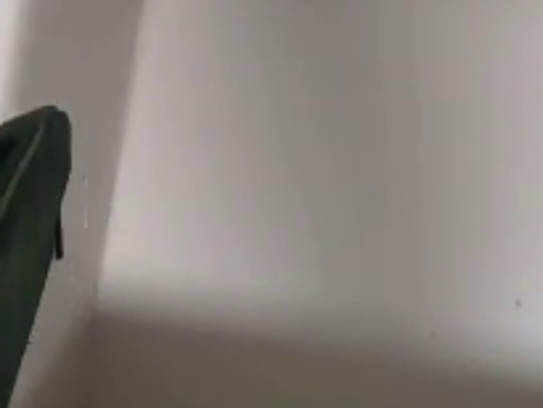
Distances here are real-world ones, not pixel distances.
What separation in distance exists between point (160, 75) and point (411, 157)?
133 mm

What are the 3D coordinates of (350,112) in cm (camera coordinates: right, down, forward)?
(4.0, -4.6, 42.9)

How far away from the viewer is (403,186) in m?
0.427

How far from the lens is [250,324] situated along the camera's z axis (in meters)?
0.441

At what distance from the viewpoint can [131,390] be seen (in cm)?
44.7

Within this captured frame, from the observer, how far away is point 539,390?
1.376 feet

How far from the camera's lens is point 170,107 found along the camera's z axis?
44.0cm

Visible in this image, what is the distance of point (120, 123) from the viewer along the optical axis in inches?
17.21

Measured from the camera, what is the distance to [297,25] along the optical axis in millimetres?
430

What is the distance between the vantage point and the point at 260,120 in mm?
436

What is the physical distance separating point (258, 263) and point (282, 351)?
45 mm

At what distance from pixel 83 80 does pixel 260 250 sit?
0.122 meters

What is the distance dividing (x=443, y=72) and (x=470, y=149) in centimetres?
4.0

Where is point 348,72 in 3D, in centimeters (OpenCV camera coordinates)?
(3.8, -6.6, 42.8)

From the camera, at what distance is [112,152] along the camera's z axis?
435 mm

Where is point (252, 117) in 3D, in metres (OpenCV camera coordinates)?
(-0.009, -0.044, 0.437)

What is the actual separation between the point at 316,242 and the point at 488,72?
120 mm
